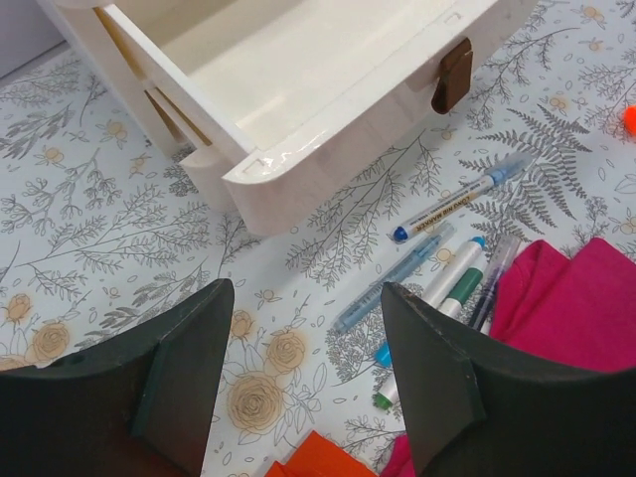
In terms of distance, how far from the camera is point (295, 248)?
30.8 centimetres

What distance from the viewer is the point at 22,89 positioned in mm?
359

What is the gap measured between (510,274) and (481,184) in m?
0.075

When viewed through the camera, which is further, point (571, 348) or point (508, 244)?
point (508, 244)

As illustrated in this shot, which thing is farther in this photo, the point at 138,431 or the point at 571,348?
the point at 571,348

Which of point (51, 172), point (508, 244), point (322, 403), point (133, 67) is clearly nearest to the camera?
point (133, 67)

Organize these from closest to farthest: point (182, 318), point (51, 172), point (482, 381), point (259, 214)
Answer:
point (482, 381)
point (182, 318)
point (259, 214)
point (51, 172)

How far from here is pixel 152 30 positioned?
0.247 meters

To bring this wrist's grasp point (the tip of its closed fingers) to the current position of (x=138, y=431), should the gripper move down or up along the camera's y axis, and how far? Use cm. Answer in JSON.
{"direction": "down", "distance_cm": 1.7}

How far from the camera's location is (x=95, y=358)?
0.245 feet

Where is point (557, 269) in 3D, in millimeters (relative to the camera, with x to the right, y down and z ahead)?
(185, 21, 288)

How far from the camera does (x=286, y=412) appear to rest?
0.271 meters

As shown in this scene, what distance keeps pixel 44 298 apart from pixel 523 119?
42.4 centimetres

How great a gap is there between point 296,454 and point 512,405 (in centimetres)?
23.5

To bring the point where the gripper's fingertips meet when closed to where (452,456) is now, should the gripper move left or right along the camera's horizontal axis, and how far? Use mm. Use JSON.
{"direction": "right", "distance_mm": 30}

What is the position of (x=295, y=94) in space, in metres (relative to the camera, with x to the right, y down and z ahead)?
(-0.009, -0.095, 0.250)

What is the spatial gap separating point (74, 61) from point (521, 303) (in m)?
0.445

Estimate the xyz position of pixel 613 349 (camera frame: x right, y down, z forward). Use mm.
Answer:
(208, 73, 264)

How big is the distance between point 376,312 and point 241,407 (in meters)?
0.118

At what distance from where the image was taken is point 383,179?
32.5cm

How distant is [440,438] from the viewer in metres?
0.086

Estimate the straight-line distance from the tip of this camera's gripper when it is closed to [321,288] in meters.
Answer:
0.149

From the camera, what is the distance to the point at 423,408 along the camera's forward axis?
98mm

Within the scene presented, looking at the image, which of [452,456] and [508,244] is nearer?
[452,456]

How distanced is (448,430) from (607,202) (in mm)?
326

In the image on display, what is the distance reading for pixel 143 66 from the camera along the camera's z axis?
0.804 ft

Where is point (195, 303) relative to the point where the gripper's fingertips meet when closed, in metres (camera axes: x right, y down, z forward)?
(-0.033, 0.000, -0.035)
